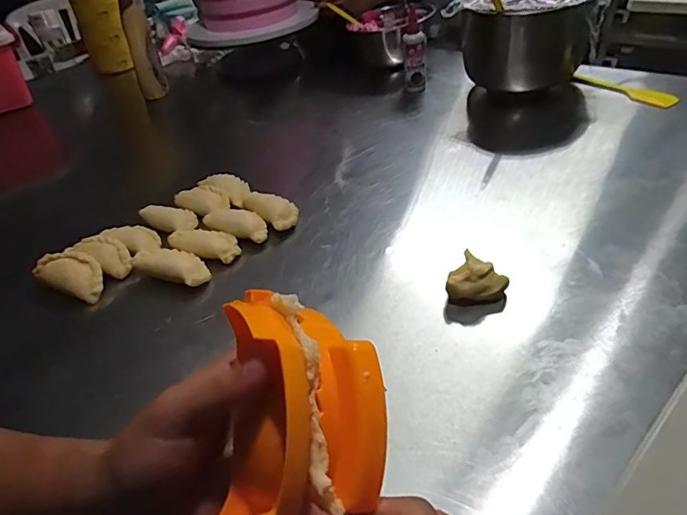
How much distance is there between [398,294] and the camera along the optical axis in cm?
47.0

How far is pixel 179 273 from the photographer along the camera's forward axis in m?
0.486

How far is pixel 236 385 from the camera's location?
7.81 inches

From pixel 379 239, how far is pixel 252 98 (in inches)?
29.00

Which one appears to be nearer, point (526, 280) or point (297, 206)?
point (526, 280)

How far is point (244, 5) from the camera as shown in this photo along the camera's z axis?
3.134ft

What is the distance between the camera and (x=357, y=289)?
18.71 inches

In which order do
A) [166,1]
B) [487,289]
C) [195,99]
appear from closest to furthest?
[487,289] < [195,99] < [166,1]

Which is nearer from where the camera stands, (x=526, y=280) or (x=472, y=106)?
(x=526, y=280)

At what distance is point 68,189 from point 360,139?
0.837 m

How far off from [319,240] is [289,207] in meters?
0.067

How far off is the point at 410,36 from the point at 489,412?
0.655 metres

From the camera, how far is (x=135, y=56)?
986 millimetres

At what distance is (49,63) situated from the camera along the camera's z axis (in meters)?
1.380

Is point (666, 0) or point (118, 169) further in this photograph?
point (666, 0)

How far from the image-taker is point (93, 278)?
492mm

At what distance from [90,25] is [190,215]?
3.133 ft

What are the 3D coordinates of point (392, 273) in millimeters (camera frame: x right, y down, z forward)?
(48, 16, 487)

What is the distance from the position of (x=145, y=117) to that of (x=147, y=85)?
0.283 feet

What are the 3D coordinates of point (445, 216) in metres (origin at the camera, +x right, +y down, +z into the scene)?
(0.115, -0.047, 0.556)

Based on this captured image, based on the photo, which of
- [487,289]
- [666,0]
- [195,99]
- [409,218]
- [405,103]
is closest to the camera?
[487,289]

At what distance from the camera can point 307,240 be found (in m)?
0.548

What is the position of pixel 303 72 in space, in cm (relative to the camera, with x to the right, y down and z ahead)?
(-9.5, -43.0, 111.3)
